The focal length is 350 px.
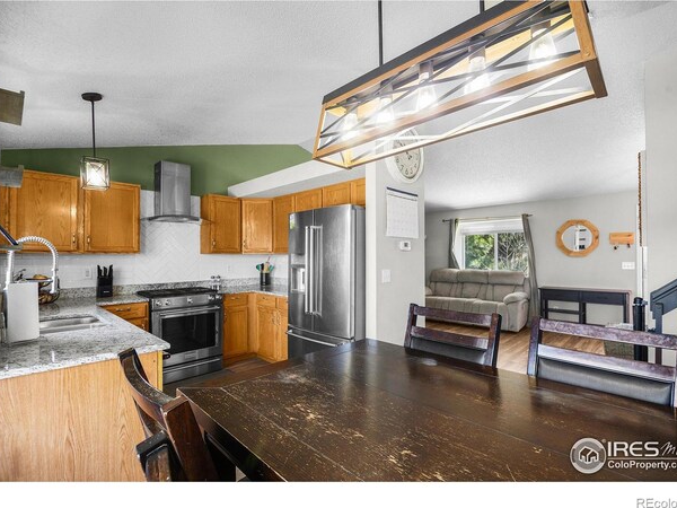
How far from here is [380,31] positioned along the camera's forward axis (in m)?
1.36

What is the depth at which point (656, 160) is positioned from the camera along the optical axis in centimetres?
267

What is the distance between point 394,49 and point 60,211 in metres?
3.29

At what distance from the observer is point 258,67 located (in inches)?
92.1

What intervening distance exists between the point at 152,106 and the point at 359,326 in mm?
2486

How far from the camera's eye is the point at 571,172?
16.2 ft

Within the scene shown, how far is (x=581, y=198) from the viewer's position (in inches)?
240

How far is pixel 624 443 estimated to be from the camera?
85 cm

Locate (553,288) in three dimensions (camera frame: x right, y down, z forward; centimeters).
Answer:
(378, 60, 600)

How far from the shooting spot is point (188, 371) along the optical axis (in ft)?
12.0

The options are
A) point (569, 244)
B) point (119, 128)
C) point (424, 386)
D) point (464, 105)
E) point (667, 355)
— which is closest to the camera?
point (464, 105)

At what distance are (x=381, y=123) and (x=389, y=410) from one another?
1.00 meters

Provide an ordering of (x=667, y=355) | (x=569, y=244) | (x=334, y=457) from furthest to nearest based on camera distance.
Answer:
(x=569, y=244) → (x=667, y=355) → (x=334, y=457)

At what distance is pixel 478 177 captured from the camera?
534 cm

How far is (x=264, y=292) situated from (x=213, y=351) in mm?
845

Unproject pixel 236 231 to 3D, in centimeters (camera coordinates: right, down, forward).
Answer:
(-132, -29, 454)

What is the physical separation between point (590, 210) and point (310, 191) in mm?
5216

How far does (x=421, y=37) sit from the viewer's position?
2.09 m

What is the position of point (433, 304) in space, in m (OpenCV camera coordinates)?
(1.86, 0.98, 6.71)

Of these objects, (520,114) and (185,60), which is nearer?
(520,114)

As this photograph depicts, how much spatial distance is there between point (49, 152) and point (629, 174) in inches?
287

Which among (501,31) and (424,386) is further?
(424,386)

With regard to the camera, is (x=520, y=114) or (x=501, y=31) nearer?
(x=501, y=31)
